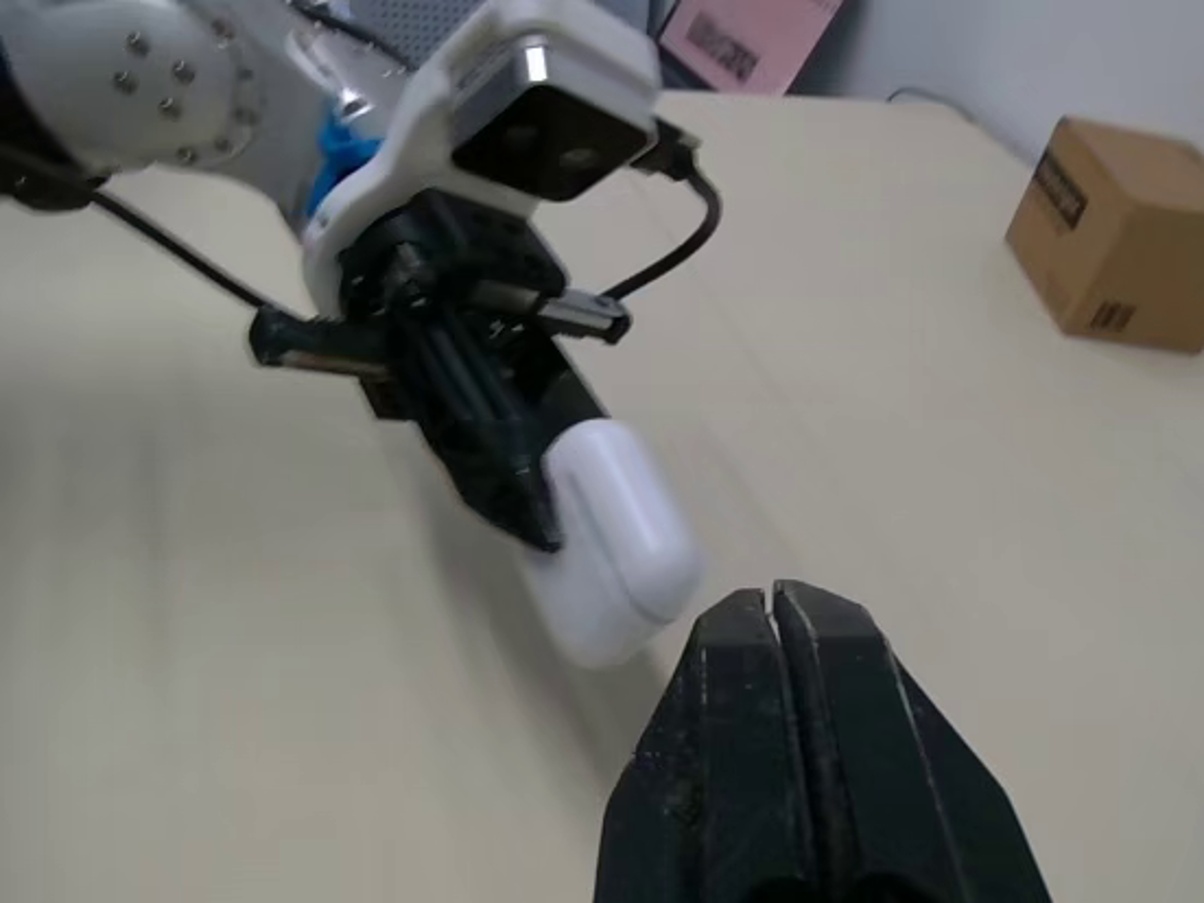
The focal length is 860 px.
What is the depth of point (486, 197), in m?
0.240
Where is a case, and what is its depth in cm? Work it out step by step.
Position in the image: (610, 560)
Edge pixels: (549, 446), (650, 640)
Span in pixels = sqrt((650 - 549)^2 + (640 - 446)^2) = 219 px
Physical span: about 5.4 cm
Depth = focal length * physical span / span in pixels = 860 * 5.4 / 219 = 21.2 cm
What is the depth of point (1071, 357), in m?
0.537
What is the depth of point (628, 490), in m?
0.206
